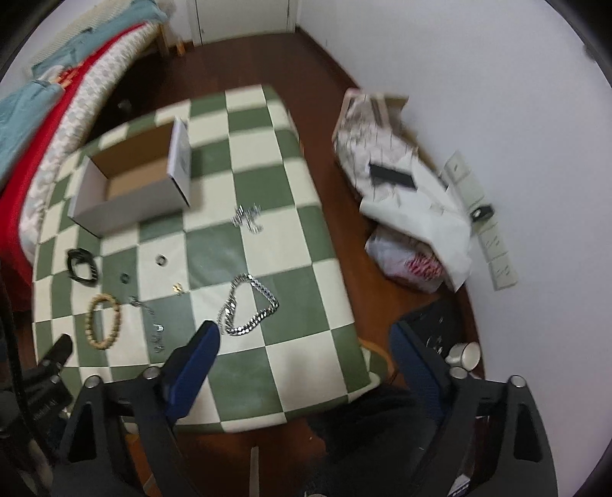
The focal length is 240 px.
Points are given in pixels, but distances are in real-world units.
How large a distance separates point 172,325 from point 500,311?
2.673 ft

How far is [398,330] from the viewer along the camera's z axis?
97 mm

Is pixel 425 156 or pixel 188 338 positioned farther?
pixel 425 156

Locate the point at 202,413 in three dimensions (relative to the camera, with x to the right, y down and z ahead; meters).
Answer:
(-0.119, 0.179, 0.212)

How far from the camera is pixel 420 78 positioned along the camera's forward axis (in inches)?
22.75

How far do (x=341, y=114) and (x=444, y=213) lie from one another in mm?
439

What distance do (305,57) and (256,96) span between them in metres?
1.372

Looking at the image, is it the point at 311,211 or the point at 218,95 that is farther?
the point at 218,95

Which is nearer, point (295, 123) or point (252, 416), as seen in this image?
point (252, 416)

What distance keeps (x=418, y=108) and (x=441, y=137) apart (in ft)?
0.530

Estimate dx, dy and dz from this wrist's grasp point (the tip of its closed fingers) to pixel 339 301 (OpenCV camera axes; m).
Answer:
(0.039, 0.012, 0.141)

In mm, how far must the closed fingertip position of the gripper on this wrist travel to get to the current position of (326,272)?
153

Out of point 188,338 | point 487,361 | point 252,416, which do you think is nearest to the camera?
point 252,416

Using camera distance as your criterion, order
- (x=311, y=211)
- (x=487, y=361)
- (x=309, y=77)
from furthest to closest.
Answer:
(x=309, y=77) → (x=487, y=361) → (x=311, y=211)

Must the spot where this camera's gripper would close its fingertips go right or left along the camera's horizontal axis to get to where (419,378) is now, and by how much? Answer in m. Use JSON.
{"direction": "right", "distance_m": 0.043}

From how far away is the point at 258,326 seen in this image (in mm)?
253

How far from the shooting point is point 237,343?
24.5cm

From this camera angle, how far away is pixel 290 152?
1.088ft

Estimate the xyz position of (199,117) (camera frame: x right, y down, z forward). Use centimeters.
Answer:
(-19.4, -26.4, 34.7)

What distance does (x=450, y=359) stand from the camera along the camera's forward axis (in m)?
0.616

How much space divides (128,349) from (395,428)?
33.5 centimetres

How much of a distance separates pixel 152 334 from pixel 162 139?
281 mm

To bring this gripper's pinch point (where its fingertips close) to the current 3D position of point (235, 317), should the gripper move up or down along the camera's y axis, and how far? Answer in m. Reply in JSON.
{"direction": "down", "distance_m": 0.028}

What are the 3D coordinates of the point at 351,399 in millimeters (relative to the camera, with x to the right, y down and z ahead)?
(55, 162, 237)

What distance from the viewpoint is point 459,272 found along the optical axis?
1.787ft

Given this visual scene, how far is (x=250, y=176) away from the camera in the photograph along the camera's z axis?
0.312 m

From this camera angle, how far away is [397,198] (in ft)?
1.983
